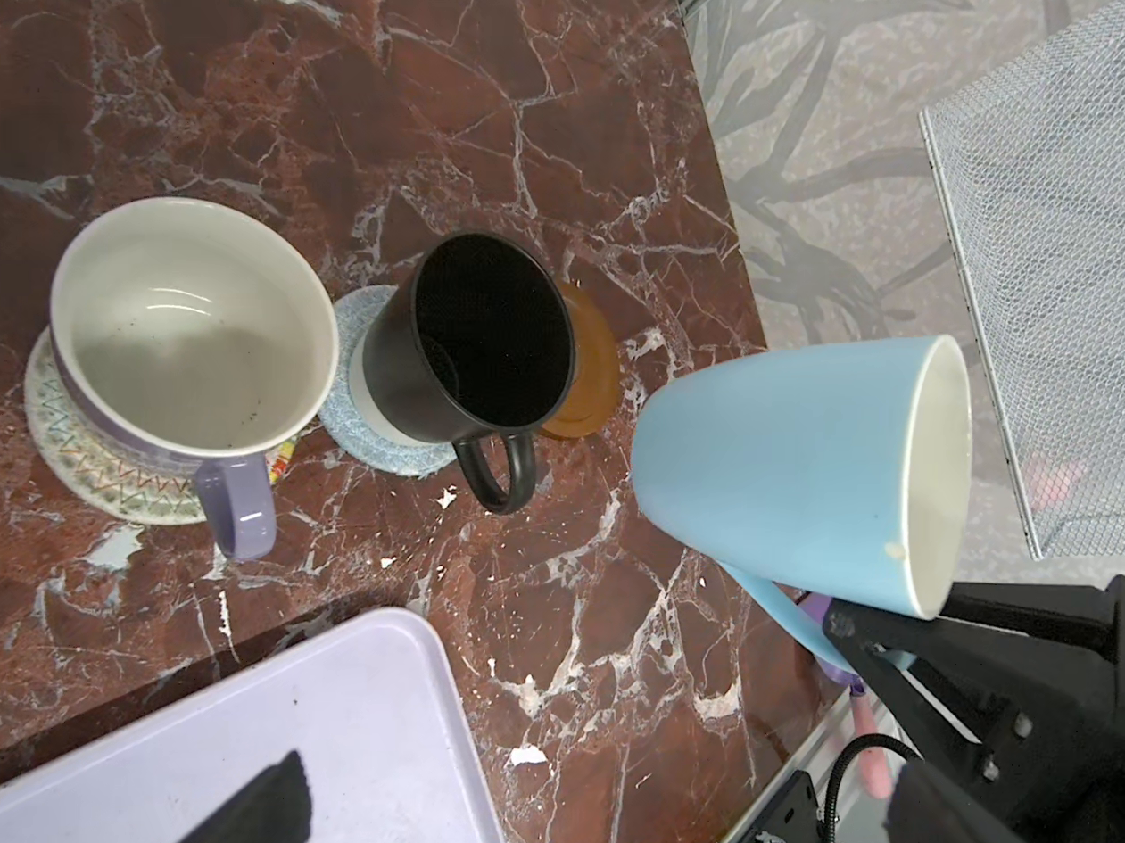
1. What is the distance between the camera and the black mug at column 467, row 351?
~35.3 centimetres.
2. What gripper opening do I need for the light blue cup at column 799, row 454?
~11.5 centimetres.
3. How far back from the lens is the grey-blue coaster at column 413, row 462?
~34.9 centimetres.
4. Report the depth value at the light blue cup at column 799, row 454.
~18.5 centimetres.
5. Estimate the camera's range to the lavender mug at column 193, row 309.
~27.8 centimetres.
